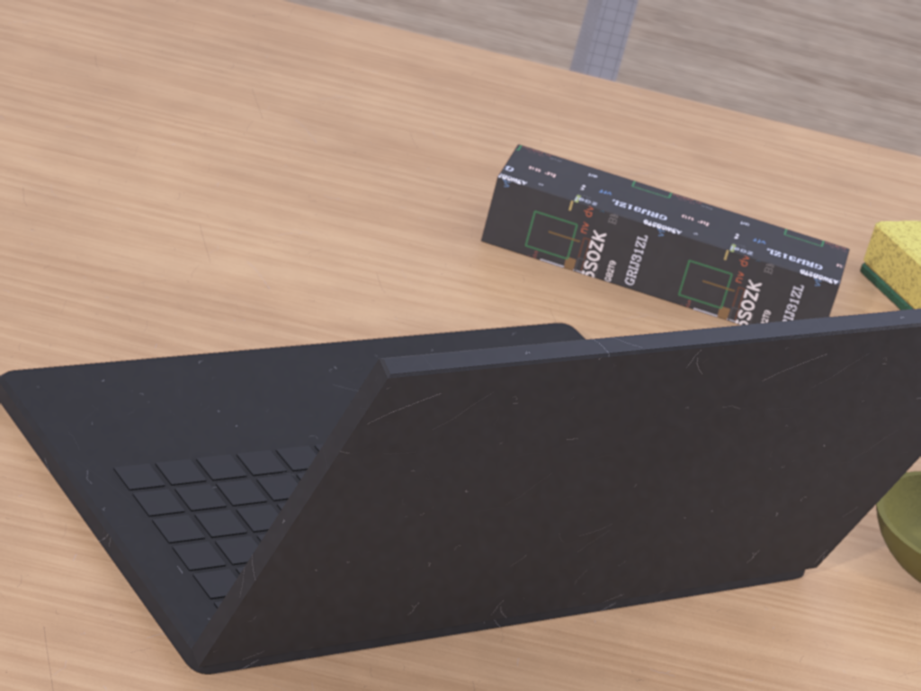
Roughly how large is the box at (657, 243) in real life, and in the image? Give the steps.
True span ~ 18.3 cm
Edge pixels: (493, 191), (835, 299)
Apparent span = sqrt((835 - 493)**2 + (299 - 191)**2) = 359 px
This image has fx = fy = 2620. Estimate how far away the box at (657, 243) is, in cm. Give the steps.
Depth = focal length * true span / apparent span = 2620 * 18.3 / 359 = 133.6 cm
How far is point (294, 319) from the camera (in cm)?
124.6
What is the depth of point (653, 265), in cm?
134.7
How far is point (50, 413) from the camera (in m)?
1.101
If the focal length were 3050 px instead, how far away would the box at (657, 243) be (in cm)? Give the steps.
Depth = focal length * true span / apparent span = 3050 * 18.3 / 359 = 155.5 cm
